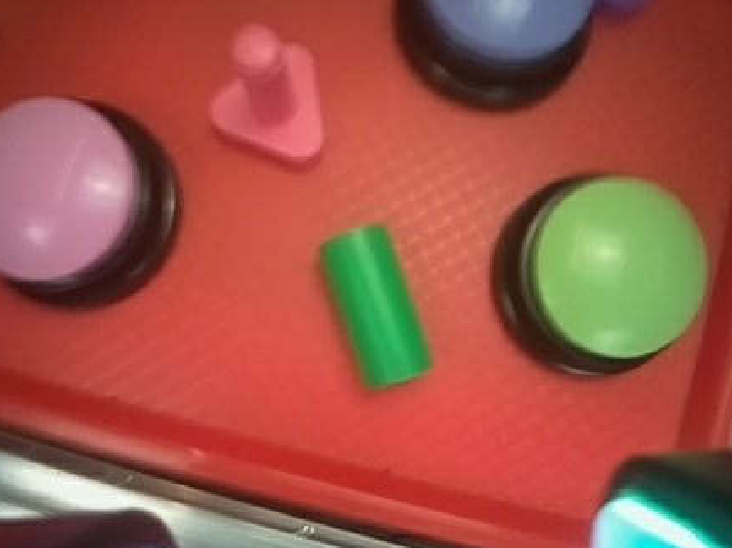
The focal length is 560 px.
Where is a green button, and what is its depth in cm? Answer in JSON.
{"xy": [617, 251], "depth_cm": 21.0}
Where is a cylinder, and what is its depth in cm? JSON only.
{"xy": [369, 286], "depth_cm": 21.0}
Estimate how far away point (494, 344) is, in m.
0.242
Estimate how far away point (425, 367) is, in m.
0.214
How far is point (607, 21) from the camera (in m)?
0.252
